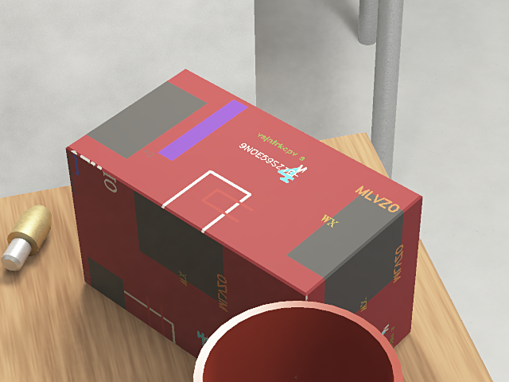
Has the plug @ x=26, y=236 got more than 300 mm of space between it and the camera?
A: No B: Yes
B: Yes
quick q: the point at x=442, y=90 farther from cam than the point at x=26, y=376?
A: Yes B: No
A: Yes
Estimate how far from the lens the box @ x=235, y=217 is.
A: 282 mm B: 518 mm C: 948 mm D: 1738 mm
B: 518 mm
